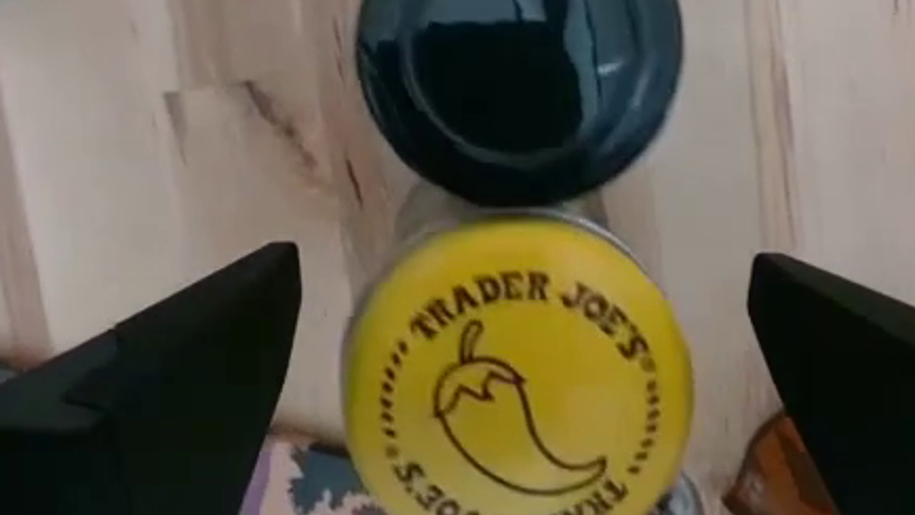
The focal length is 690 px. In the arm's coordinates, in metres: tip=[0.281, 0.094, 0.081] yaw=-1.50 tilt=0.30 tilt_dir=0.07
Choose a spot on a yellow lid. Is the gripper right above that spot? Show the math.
Yellow lid: pixel (519, 364)
Spot straight below the gripper: (531, 276)
Gap right in the image ≈ -0.003 m
Gap up in the image ≈ -0.007 m
Image right, in the arm's axes = (cos(yaw), sin(yaw)) = (cos(-1.50), sin(-1.50)) = (0.071, -0.997)
Image up, in the arm's axes = (-sin(yaw), cos(yaw)) = (0.997, 0.071)
Move = gap right × image right + gap up × image up = -0.003 × (0.071, -0.997) + (-0.007) × (0.997, 0.071) = (-0.007, 0.002) m
New position = tip + move = (0.281, 0.094) + (-0.007, 0.002) = (0.274, 0.096) m
Distance to move = √((-0.007)² + 0.002²) = 0.007 m
Lined up (within 0.02 m)? 0.007 < 0.02, so yes
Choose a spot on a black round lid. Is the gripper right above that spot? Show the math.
Black round lid: pixel (519, 17)
Spot straight below the gripper: (531, 276)
Gap right in the image ≈ -0.003 m
Gap up in the image ≈ 0.038 m
Image right, in the arm's axes = (cos(yaw), sin(yaw)) = (cos(-1.50), sin(-1.50)) = (0.071, -0.997)
Image up, in the arm's axes = (-sin(yaw), cos(yaw)) = (0.997, 0.071)
Move = gap right × image right + gap up × image up = -0.003 × (0.071, -0.997) + 0.038 × (0.997, 0.071) = (0.038, 0.006) m
New position = tip + move = (0.281, 0.094) + (0.038, 0.006) = (0.319, 0.100) m
Distance to move = √(0.038² + 0.006²) = 0.038 m
Lined up (within 0.02 m)? 0.038 ≥ 0.02, so no
